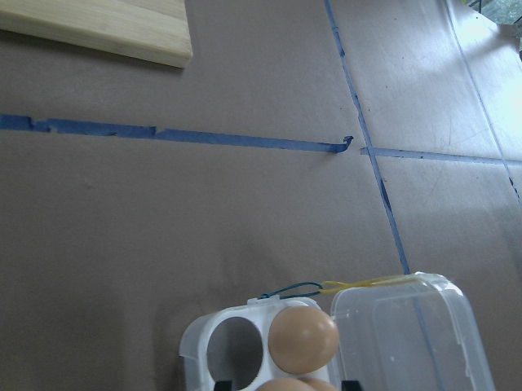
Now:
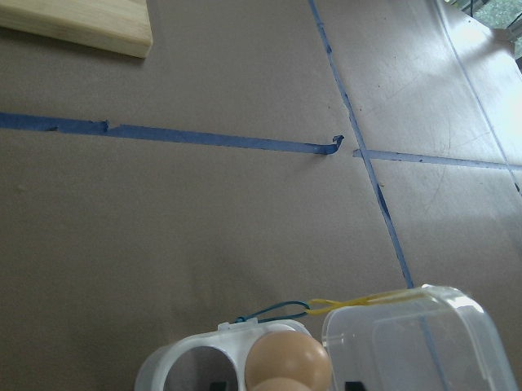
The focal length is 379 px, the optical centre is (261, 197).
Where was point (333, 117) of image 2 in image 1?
[343, 118]
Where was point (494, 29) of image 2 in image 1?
[501, 25]
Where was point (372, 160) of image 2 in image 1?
[377, 157]
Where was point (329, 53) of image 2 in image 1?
[342, 56]
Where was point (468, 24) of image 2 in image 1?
[475, 20]
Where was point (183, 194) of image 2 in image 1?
[217, 189]
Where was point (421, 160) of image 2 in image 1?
[421, 156]
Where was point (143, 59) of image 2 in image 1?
[182, 69]
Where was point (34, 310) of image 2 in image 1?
[106, 284]
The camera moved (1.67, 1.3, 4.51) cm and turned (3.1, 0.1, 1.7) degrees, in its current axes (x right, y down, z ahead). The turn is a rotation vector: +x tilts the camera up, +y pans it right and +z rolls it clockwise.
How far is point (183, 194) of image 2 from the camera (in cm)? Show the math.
Match in image 1: (217, 189)
Lens distortion: small
Without the rotation = (217, 189) rotated by (-3.1, -0.1, -1.7) degrees = (216, 211)
Disparity in x = 216 - 183 = 33 px
Pixels from centre = 216 - 261 = -45 px
Depth = (focal length * move right - pixels from centre * move ahead) / disparity = (379 * 1.67 - (-45) * 4.51) / 33 = (632.93 - (-202.95)) / 33 = 835.88 / 33 = 25.3 cm
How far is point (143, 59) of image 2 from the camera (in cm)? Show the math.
Match in image 1: (182, 69)
Lens distortion: small
Without the rotation = (182, 69) rotated by (-3.1, -0.1, -1.7) degrees = (179, 94)
Disparity in x = 179 - 143 = 36 px
Pixels from centre = 179 - 261 = -82 px
Depth = (focal length * move right - pixels from centre * move ahead) / disparity = (379 * 1.67 - (-82) * 4.51) / 36 = (632.93 - (-369.82)) / 36 = 1002.75 / 36 = 27.9 cm
